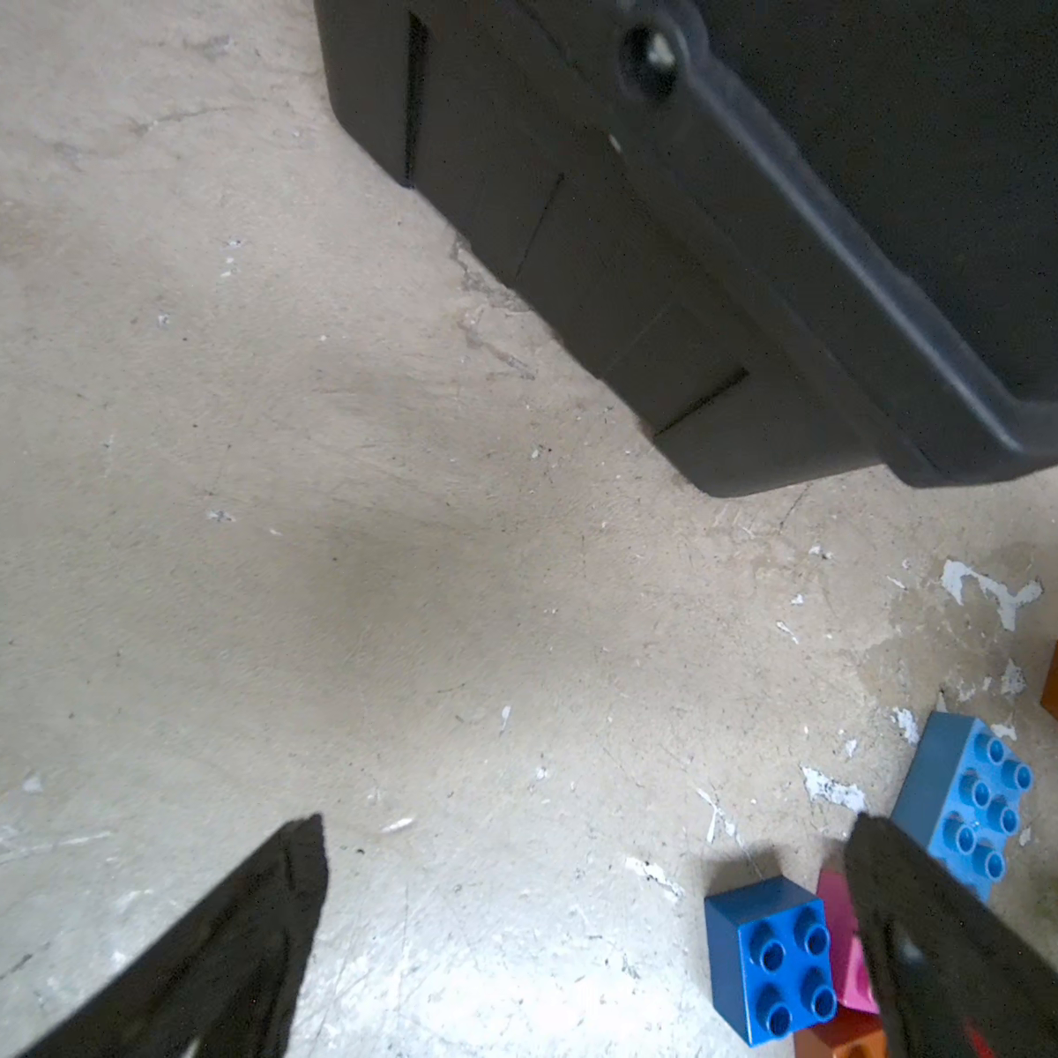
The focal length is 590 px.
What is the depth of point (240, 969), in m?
0.074
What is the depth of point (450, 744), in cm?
17.1
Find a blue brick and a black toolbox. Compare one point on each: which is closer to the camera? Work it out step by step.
Blue brick: pixel (768, 931), depth ≈ 17.6 cm
Black toolbox: pixel (861, 229), depth ≈ 9.9 cm
Comparison: 9.9 < 17.6
Closer: black toolbox
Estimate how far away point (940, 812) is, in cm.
20.7
